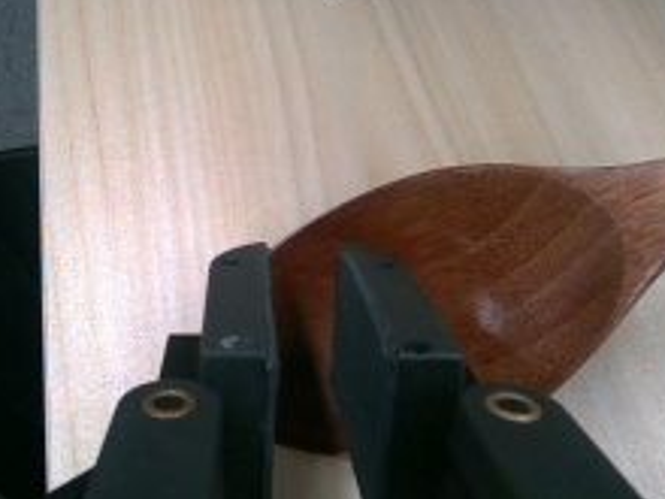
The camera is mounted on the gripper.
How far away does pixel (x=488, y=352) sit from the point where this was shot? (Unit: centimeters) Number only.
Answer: 8.9
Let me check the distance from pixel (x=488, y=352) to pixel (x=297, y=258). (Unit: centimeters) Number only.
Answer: 2.9
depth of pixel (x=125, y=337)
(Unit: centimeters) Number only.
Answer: 11.8
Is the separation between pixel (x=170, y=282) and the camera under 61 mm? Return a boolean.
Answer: False
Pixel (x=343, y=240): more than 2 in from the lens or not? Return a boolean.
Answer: True
